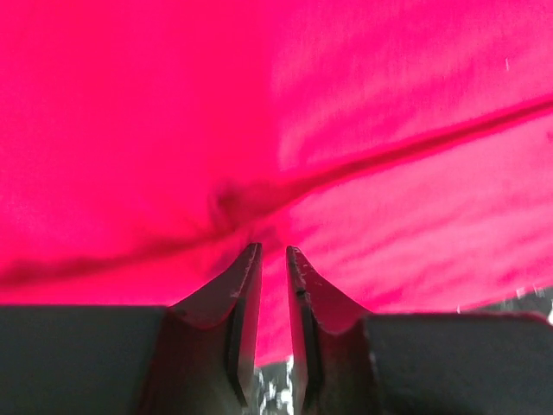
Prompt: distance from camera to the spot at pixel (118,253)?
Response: 15.3 cm

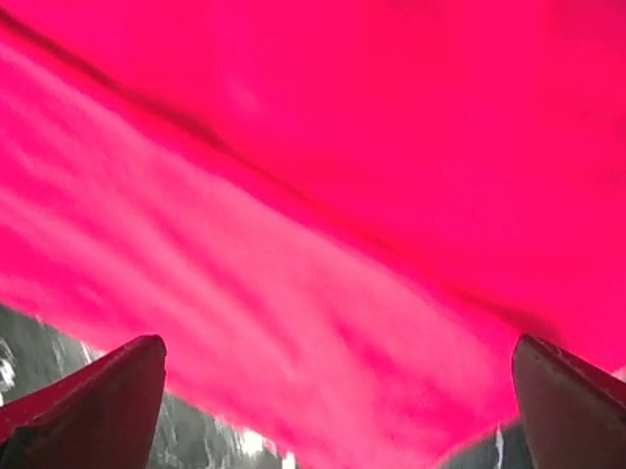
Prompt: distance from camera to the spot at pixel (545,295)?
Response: 20.5 cm

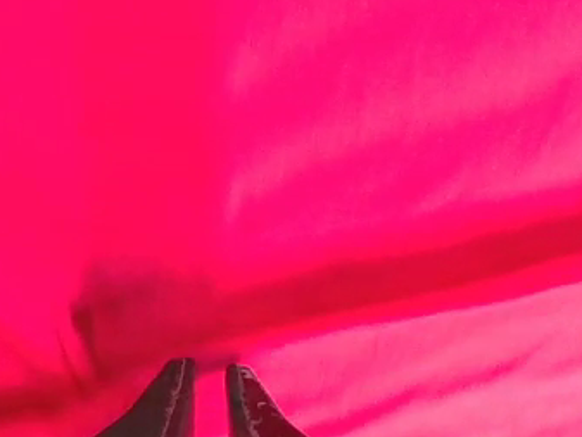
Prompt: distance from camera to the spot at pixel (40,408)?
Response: 15.3 cm

